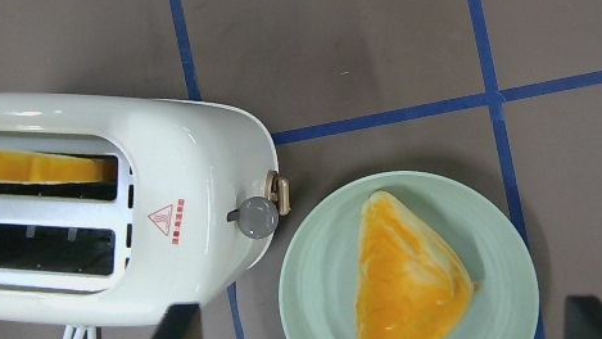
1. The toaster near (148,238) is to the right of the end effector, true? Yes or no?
No
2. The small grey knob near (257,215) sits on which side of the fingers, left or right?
Confirmed: left.
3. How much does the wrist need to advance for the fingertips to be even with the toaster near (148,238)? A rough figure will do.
7 inches from the fingertips.
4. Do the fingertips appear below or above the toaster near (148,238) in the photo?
The fingertips appear below the toaster near (148,238) in the photo.
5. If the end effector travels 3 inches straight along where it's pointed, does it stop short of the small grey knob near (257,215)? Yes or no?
Yes
